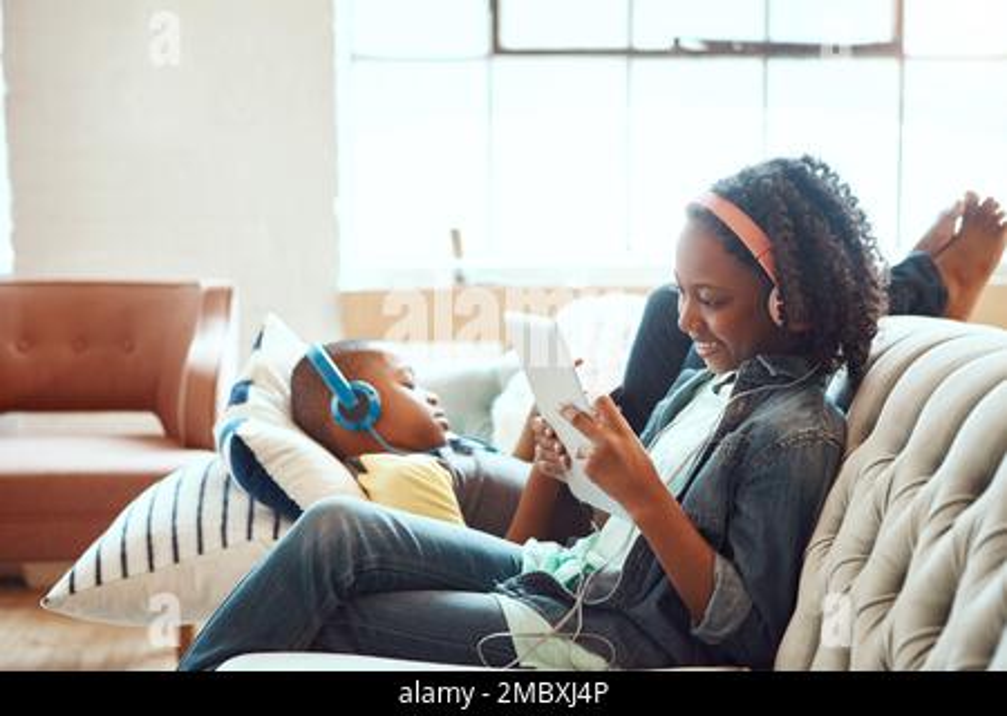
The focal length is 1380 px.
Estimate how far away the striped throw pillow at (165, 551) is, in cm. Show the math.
Edges: (217, 456), (68, 617)
Actual size ~ 34.9 cm
Size in pixels = sqrt((217 - 68)**2 + (617 - 456)**2) = 219 px
Depth = focal length * actual size / size in pixels = 1380 * 34.9 / 219 = 219.9 cm
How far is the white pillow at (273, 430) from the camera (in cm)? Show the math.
Edges: (268, 314), (336, 496)
Actual size ~ 31.3 cm
Size in pixels = sqrt((336 - 268)**2 + (496 - 314)**2) = 194 px
Depth = focal length * actual size / size in pixels = 1380 * 31.3 / 194 = 222.6 cm
